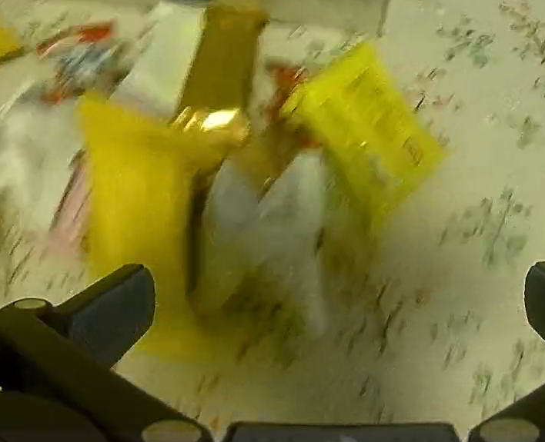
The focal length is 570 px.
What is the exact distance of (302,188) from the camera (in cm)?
24.9

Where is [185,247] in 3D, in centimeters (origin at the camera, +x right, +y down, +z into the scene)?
(-3.9, 1.2, 25.6)

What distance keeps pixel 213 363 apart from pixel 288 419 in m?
0.044

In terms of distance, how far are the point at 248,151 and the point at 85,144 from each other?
0.276ft

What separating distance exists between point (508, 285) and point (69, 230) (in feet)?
0.731

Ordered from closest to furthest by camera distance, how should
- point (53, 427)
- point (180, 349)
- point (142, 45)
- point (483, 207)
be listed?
point (53, 427), point (180, 349), point (483, 207), point (142, 45)

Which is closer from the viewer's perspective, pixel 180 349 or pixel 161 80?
pixel 180 349

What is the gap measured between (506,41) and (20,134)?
0.301 m

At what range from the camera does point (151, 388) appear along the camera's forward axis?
10.37 inches

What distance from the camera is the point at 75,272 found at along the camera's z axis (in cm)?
29.1

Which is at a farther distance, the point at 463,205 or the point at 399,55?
the point at 399,55

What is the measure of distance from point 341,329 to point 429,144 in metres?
0.105

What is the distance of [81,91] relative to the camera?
300 millimetres

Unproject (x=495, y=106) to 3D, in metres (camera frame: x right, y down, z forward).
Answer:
(0.133, -0.067, 0.320)

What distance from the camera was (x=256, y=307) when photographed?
278 millimetres

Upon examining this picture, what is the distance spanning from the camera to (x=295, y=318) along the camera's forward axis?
27.5cm

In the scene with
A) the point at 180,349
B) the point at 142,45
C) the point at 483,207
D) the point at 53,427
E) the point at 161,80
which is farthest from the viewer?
the point at 142,45

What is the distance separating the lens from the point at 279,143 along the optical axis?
291 mm

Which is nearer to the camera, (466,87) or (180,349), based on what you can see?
(180,349)

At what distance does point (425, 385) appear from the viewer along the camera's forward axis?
10.16 inches

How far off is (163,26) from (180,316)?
0.614 feet

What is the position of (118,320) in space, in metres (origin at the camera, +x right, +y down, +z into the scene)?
(-0.031, 0.021, 0.112)

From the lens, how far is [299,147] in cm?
27.9
